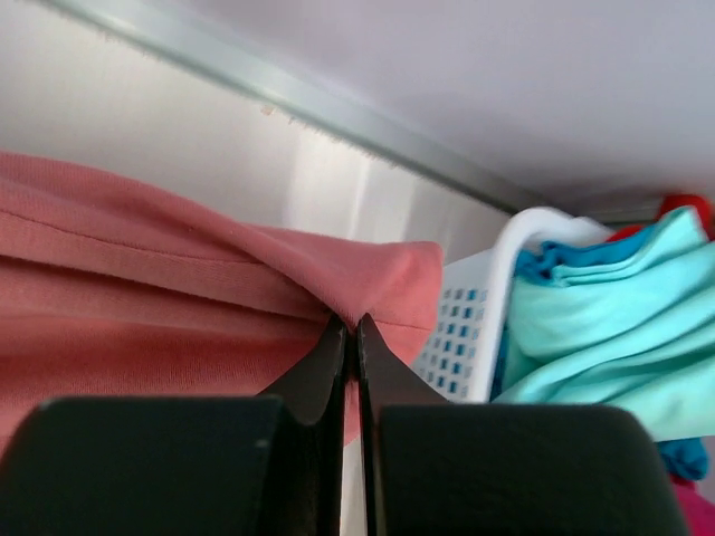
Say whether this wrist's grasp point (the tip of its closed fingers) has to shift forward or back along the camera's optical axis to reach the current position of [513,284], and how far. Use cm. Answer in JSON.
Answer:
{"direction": "forward", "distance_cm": 12.0}

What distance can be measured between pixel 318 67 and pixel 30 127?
0.524 feet

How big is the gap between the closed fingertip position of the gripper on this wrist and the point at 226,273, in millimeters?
45

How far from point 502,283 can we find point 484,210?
0.155 m

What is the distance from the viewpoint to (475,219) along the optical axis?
1.165 feet

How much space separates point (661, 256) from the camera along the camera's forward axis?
0.263 metres

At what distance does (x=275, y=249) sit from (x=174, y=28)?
0.608 feet

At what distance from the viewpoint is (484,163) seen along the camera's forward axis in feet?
1.204

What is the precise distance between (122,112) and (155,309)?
13.4 cm

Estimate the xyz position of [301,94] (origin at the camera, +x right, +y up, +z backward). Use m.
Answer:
(-0.038, 0.114, -0.287)

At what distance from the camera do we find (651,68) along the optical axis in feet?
0.673

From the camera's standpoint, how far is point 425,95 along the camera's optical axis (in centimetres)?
27.9

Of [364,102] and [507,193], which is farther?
[507,193]

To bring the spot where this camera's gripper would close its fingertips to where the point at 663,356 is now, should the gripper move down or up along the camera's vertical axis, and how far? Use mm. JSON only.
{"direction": "down", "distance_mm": 37}

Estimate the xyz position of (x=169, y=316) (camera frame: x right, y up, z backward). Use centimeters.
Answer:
(-6.5, -1.7, -15.0)

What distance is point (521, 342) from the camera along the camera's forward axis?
0.942 feet

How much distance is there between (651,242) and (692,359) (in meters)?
0.077

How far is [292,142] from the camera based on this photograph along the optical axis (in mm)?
274

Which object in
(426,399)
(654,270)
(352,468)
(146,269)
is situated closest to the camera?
(426,399)

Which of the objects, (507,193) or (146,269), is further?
(507,193)

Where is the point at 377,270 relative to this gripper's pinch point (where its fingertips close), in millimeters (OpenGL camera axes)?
(9, 17, -5)

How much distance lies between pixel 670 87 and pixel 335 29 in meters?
0.173

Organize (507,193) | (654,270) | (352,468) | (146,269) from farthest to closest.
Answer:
(507,193) > (352,468) > (654,270) > (146,269)

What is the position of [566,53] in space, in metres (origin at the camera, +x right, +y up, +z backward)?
(0.100, 0.103, -0.208)

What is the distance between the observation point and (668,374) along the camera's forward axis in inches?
10.37

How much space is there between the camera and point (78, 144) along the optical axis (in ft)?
0.710

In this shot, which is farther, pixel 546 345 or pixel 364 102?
pixel 364 102
